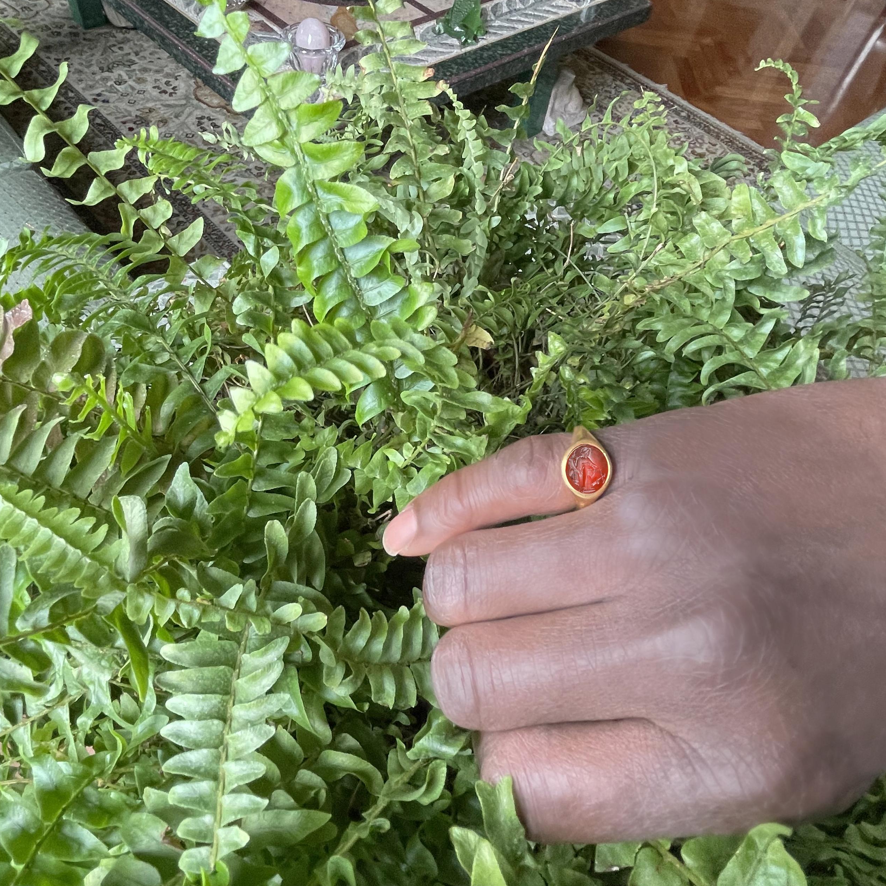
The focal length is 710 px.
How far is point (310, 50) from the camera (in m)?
1.703
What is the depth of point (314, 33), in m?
1.703
